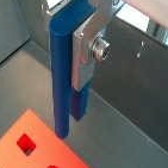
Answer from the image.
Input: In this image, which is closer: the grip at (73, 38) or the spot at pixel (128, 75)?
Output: The grip at (73, 38).
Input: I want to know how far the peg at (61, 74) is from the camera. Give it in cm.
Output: 13.5 cm.
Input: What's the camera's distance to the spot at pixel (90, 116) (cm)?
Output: 45.1 cm.
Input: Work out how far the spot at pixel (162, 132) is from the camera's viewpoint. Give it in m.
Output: 0.409 m.
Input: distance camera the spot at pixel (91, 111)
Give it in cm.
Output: 45.9 cm.
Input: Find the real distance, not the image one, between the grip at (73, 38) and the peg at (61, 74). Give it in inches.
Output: 1.0 in.
